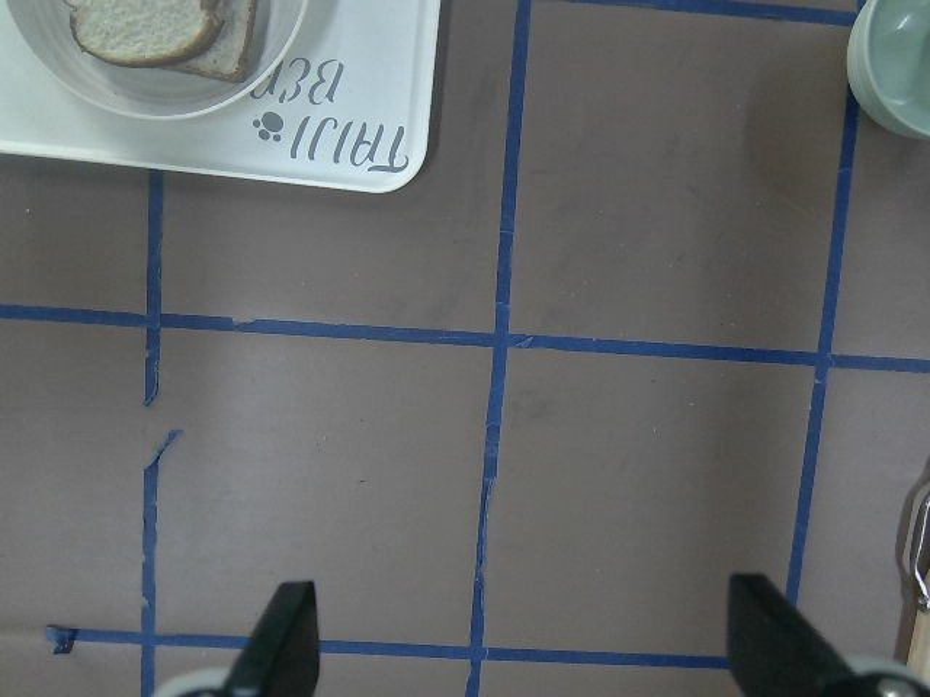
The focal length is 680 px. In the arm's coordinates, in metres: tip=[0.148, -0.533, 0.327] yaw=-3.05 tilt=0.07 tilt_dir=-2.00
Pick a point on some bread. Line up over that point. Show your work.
Bread: at (127, 32)
Where the gripper would land: (471, 406)
Gap right in the picture ≈ -0.208 m
Gap up in the picture ≈ 0.246 m
Picture right, in the arm's axes = (cos(yaw), sin(yaw)) = (cos(-3.05), sin(-3.05)) = (-0.996, -0.091)
Picture up, in the arm's axes = (-sin(yaw), cos(yaw)) = (0.091, -0.996)
Move = gap right * picture right + gap up * picture up = -0.208 * (-0.996, -0.091) + 0.246 * (0.091, -0.996) = (0.230, -0.226) m
New position = tip + move = (0.148, -0.533) + (0.230, -0.226) = (0.378, -0.759) m
Length of the move = sqrt(0.230^2 + (-0.226)^2) = 0.322 m
Already lined up (within 0.02 m)? 0.322 >= 0.02, so no
